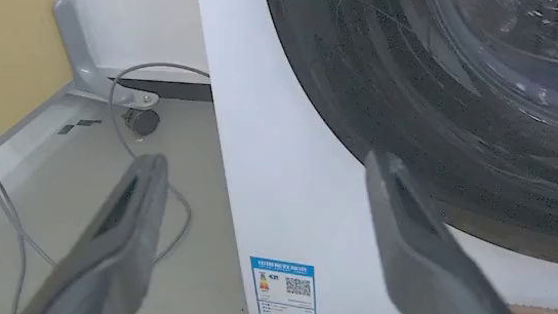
- Determine whether pixel [346, 44] is positioned farther from the camera than pixel [55, 141].
1) Yes 2) No
- 2)
- Determine whether pixel [521, 123] is positioned farther from the camera than pixel [182, 208].
1) Yes 2) No
- 2)
- Determine whether pixel [452, 104] is positioned farther from the camera than pixel [156, 76].
1) Yes 2) No
- 2)
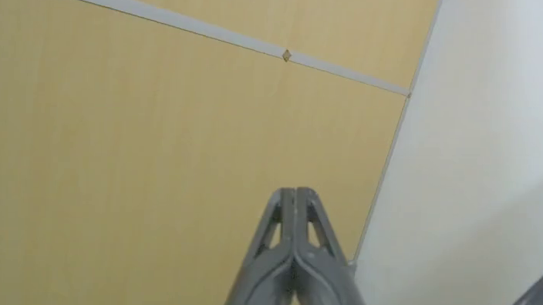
- Determine whether the wooden wall panel at [120, 156] is positioned farther from the camera than pixel [426, 112].
1) No 2) Yes
- 1)
- Determine whether pixel [495, 189] is positioned farther from the camera than pixel [403, 177].
1) Yes 2) No
- 2)
- Determine whether pixel [209, 221] is positioned farther from the camera than pixel [88, 260].
1) No 2) Yes
- 2)
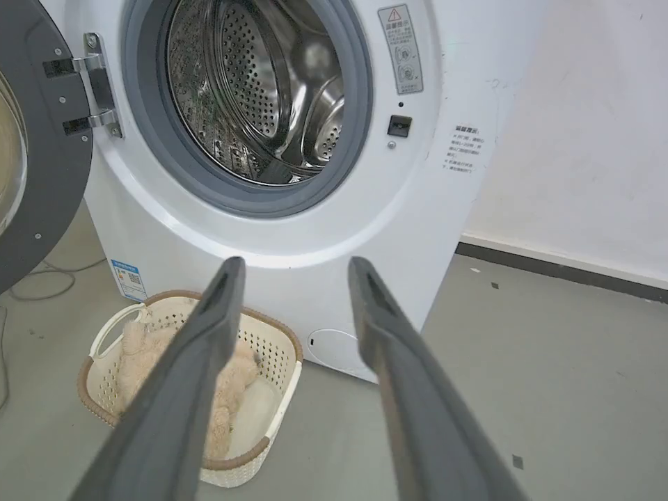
- Determine whether the white wall at [612, 139] is positioned farther from the camera than the machine at [403, 229].
1) No 2) Yes
- 2)
- Determine whether pixel [275, 42] is positioned farther from the camera than the door at [56, 181].
1) No 2) Yes
- 2)
- Determine whether pixel [207, 113] is positioned farther from the camera than pixel [92, 17].
1) No 2) Yes
- 2)
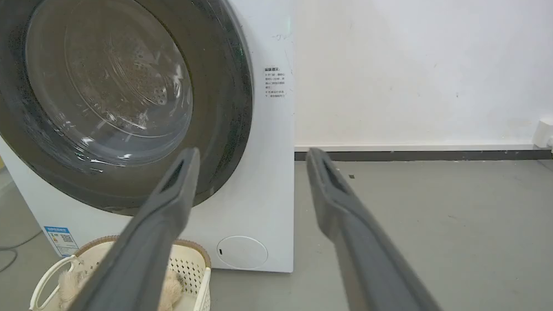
- Determine whether pixel [34, 87] is positioned farther from the camera than pixel [66, 207].
1) No 2) Yes
- 1)
- Determine whether pixel [251, 90] is positioned farther from the camera than the white washing machine at [271, 126].
1) Yes 2) No
- 2)
- Determine whether pixel [110, 71] is positioned farther from the camera than pixel [106, 218].
1) Yes 2) No
- 2)
